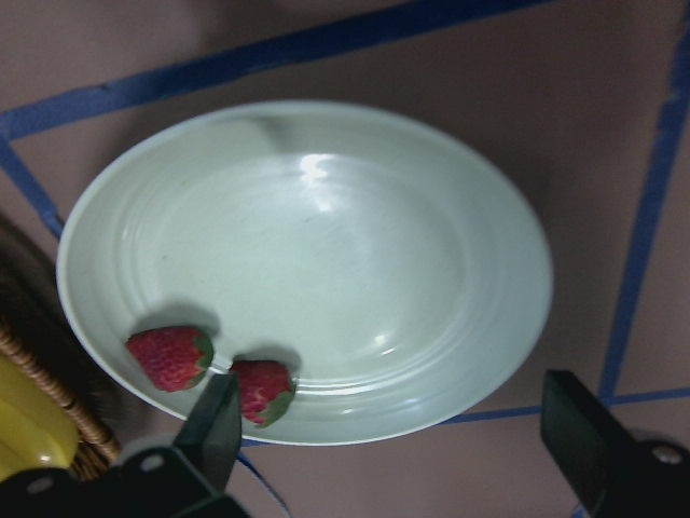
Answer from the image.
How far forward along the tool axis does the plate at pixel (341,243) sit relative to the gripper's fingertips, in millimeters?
around 54 millimeters

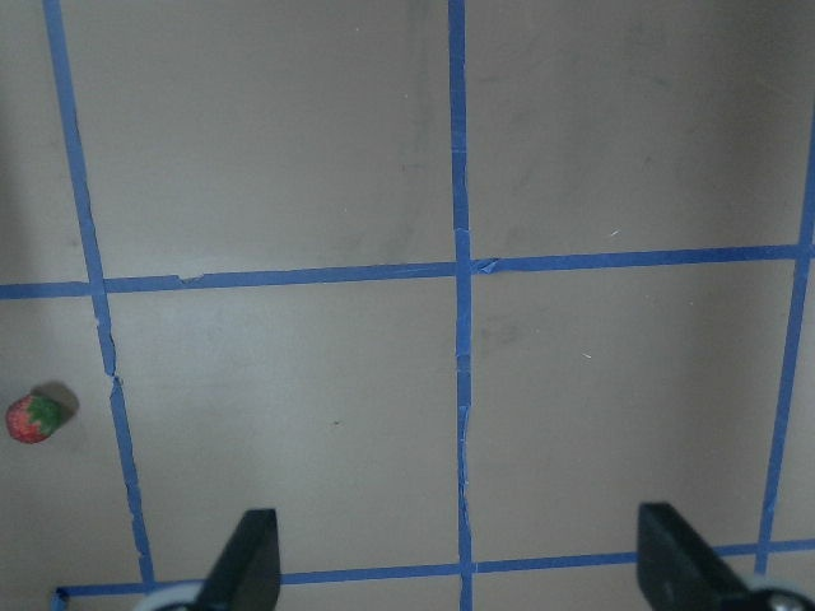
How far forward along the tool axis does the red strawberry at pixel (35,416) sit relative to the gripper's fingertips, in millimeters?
around 217 millimeters

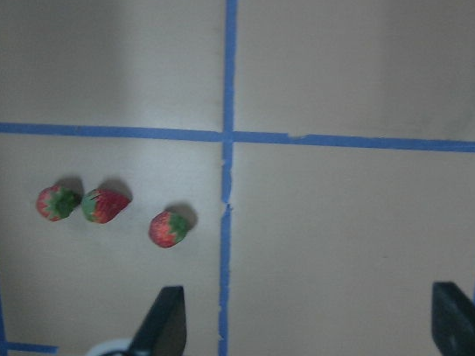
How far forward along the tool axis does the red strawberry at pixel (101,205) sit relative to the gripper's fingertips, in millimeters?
around 190 millimeters

